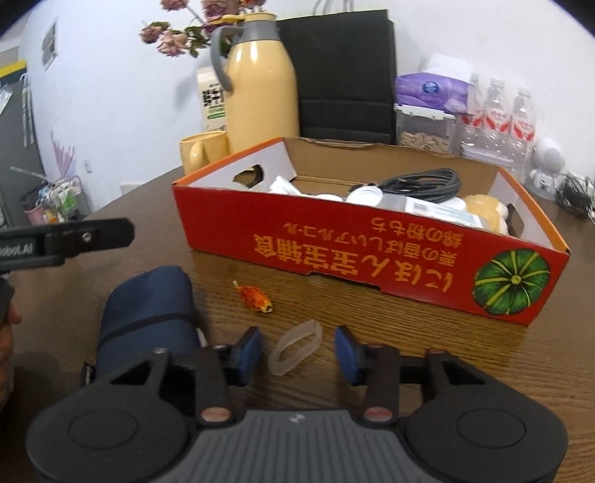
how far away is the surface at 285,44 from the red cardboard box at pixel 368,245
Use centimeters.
53.7
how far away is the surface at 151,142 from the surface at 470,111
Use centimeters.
105.7
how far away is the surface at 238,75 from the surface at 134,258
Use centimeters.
34.5
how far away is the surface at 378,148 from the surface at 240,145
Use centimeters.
25.1
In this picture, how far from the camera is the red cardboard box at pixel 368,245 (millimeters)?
182
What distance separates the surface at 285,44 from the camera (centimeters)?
44.4
